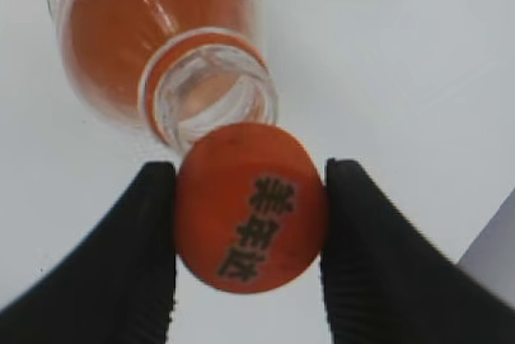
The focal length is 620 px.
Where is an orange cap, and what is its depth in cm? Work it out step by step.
Location: (251, 194)
Edge pixels: (251, 124), (251, 292)
Span in pixels = 292 − 124 = 168 px
Real span ≈ 3.0 cm
Depth = focal length × real span ÷ span in pixels = 620 × 3.0 ÷ 168 = 11.1 cm
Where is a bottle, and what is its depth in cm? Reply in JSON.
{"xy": [151, 9], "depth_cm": 15.6}
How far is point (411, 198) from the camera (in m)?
0.48
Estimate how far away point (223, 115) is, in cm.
13.4
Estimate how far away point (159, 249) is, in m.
0.10
